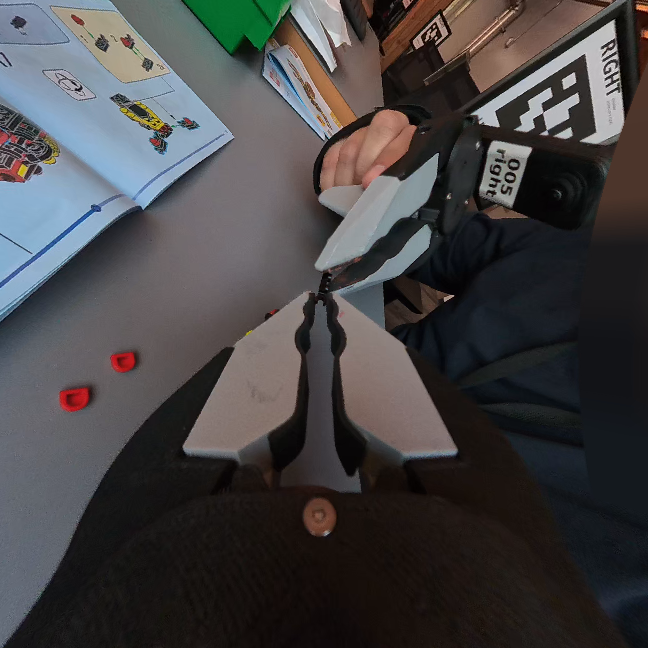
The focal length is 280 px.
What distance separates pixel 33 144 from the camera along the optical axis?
10.6 cm

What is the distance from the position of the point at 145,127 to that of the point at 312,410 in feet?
0.671

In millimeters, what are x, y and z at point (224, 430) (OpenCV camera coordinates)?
(-24, 26, 69)

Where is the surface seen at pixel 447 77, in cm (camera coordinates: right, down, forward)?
(50.0, -99.5, 112.6)

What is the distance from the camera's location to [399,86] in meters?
2.448

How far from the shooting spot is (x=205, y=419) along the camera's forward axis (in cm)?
7.1

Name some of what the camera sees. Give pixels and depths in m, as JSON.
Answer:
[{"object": "green bin", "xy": [237, 12], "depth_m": 0.255}]

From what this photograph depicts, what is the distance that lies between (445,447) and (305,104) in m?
0.455

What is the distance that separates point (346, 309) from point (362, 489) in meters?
0.141

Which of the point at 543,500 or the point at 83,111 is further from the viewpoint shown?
the point at 83,111

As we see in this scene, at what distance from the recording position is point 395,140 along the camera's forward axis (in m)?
0.193

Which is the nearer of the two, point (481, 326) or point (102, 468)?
point (102, 468)

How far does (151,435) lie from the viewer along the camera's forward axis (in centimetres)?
6.7

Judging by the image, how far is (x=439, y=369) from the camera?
32.4 centimetres

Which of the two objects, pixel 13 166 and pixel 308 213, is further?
pixel 308 213

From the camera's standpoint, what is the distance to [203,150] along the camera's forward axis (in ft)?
0.655

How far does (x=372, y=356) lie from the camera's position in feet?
0.300

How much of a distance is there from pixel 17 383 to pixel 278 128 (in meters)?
0.317
